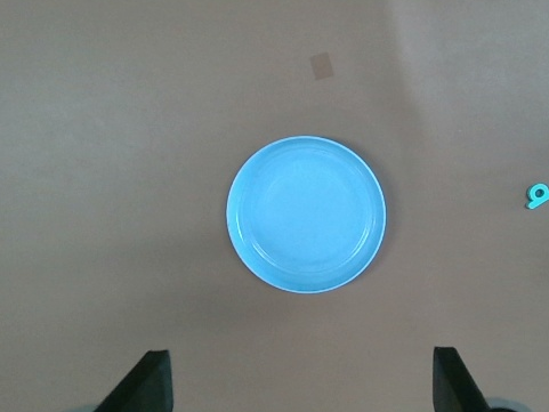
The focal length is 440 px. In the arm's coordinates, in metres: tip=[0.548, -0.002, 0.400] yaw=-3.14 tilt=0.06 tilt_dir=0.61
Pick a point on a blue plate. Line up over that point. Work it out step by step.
Blue plate: at (307, 212)
Spot straight below the gripper: (341, 199)
Offset right in the picture ≈ -0.043 m
Offset up in the picture ≈ -0.018 m
Picture right, in the arm's axes = (cos(yaw), sin(yaw)) = (cos(-3.14), sin(-3.14)) = (-1.000, -0.002)
Picture up, in the arm's axes = (-sin(yaw), cos(yaw)) = (0.002, -1.000)
Move = offset right × picture right + offset up × picture up = -0.043 × (-1.000, -0.002) + (-0.018) × (0.002, -1.000) = (0.043, 0.018) m
New position = tip + move = (0.548, -0.002) + (0.043, 0.018) = (0.591, 0.016) m
Length of the move = √(0.043² + 0.018²) = 0.047 m
Lined up before moving (within 0.02 m)? 0.047 ≥ 0.02, so no
